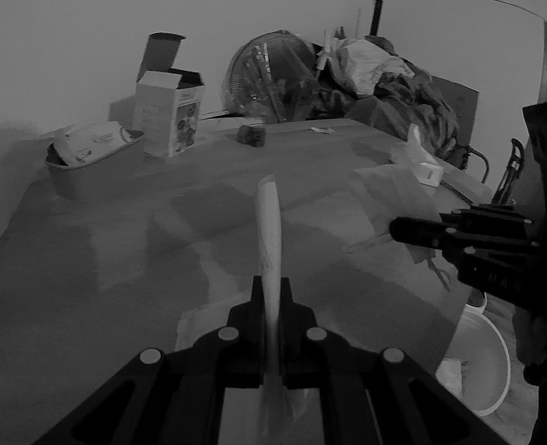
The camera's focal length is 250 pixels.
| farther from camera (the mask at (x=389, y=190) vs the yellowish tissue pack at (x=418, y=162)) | yellowish tissue pack |
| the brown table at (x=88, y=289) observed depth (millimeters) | 171 |
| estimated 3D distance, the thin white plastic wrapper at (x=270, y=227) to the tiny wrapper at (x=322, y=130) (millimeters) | 631 |
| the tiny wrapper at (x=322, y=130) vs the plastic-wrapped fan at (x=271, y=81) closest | tiny wrapper |
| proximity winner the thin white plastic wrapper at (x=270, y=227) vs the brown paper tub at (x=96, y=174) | thin white plastic wrapper |
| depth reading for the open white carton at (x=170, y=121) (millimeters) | 357 |
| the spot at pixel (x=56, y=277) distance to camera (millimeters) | 168 |
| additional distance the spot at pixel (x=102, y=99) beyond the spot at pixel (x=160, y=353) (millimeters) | 404 |
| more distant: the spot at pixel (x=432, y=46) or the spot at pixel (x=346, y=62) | spot at pixel (x=432, y=46) |
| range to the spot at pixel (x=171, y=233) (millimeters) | 252 |
